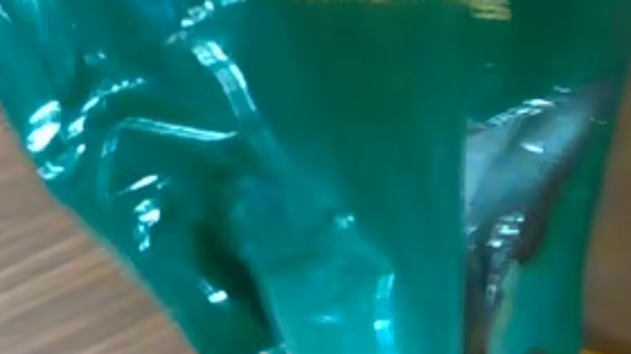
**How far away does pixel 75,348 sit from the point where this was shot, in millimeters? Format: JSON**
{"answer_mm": 213}

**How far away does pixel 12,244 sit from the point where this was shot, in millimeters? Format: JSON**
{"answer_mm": 216}

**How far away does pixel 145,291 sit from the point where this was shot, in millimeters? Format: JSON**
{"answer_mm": 218}

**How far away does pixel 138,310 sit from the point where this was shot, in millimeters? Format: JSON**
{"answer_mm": 217}

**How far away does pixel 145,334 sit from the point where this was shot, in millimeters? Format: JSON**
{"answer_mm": 216}

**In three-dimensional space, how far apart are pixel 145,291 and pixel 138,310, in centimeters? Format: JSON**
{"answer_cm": 0.5}

